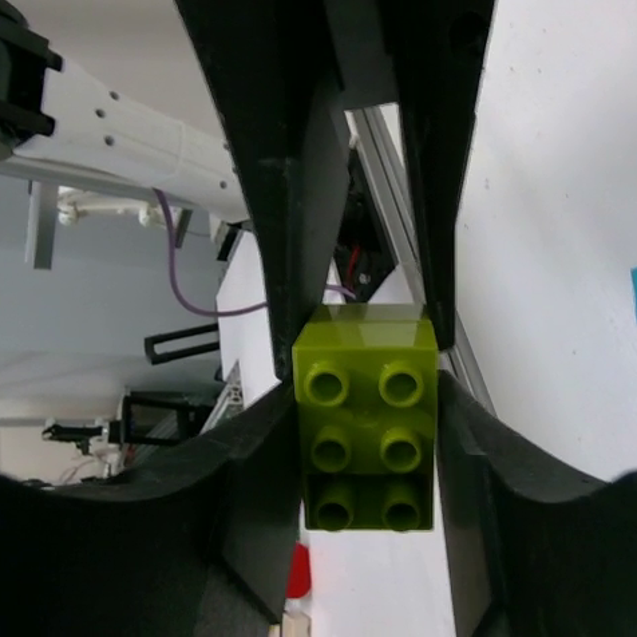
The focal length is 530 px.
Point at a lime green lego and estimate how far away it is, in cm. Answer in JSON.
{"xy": [364, 359], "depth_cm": 11.5}
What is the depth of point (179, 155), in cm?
44.5
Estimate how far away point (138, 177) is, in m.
0.44
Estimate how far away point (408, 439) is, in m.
0.12
